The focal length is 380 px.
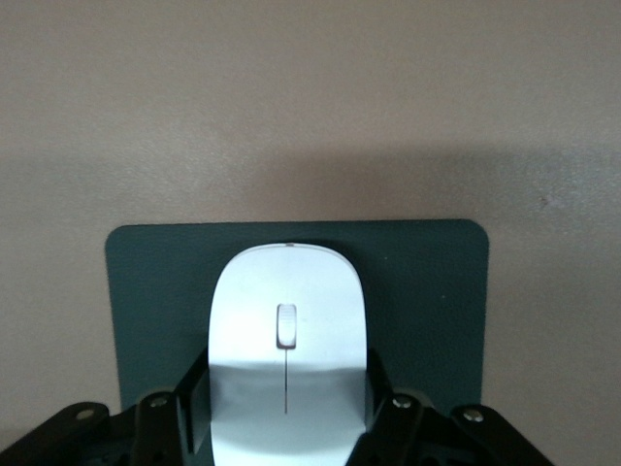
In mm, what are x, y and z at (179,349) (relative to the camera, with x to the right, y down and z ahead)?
(-60, 50, 167)

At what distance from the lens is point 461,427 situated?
0.102m

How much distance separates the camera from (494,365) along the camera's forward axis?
164mm

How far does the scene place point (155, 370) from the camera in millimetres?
169

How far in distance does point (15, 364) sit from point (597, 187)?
26.6cm

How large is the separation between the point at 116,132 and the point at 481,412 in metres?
0.168

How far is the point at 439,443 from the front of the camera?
0.103 meters

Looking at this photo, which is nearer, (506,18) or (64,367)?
(506,18)

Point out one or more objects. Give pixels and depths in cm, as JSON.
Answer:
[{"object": "mouse", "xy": [285, 341], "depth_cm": 14.1}]

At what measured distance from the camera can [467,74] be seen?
0.148 meters

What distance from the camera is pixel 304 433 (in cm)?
14.4

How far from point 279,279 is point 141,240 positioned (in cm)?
6.6

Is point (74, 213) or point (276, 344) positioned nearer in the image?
point (276, 344)

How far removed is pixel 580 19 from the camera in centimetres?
14.4

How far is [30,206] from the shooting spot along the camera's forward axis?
0.162 meters

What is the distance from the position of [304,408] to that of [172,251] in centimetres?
8.4

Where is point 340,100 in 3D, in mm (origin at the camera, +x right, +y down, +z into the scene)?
(11, -55, 151)
